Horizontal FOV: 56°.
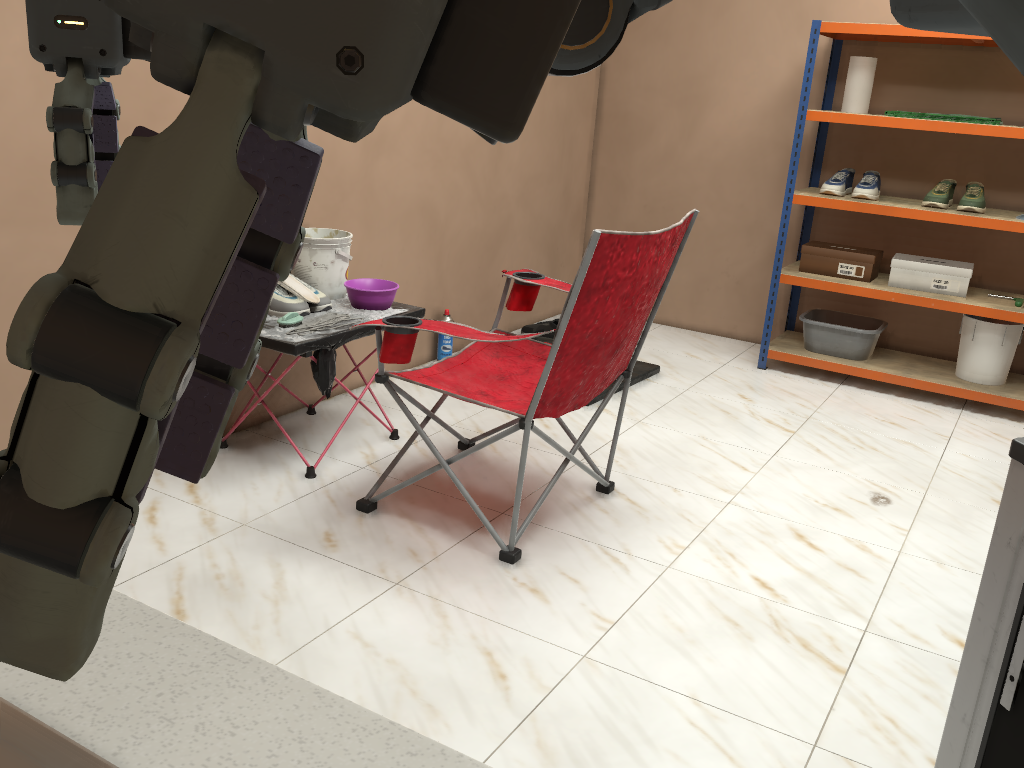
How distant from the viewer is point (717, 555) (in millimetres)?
2580

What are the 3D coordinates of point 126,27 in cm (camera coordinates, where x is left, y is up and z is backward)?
(24.6, 22.7, -60.8)

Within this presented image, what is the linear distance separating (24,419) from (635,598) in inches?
89.61

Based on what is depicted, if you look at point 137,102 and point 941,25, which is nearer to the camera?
point 941,25

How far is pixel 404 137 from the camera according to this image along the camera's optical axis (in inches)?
142.14

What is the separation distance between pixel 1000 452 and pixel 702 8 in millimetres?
2467

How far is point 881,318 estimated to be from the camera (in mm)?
4480

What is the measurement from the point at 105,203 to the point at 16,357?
0.027 metres

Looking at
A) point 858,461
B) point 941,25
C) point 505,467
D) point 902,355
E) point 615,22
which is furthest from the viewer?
point 902,355

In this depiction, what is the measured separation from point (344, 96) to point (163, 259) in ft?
0.122

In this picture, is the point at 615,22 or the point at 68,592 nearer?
the point at 68,592

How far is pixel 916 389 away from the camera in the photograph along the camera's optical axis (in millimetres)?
4239

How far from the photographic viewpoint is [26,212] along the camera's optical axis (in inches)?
93.05

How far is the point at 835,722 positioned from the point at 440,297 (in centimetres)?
256.9

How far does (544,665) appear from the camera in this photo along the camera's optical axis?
2038 mm

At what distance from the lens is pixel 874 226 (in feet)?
14.443

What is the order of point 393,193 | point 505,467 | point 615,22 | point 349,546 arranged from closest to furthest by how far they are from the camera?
1. point 615,22
2. point 349,546
3. point 505,467
4. point 393,193

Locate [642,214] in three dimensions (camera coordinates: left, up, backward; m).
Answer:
(-0.679, 0.882, -4.962)

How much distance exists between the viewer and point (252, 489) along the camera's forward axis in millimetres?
2761

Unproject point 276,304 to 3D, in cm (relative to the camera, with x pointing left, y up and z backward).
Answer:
(71.3, 24.1, -288.8)

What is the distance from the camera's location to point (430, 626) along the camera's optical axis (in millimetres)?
2149

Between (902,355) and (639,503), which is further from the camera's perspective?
(902,355)

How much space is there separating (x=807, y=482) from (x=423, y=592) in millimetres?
1453
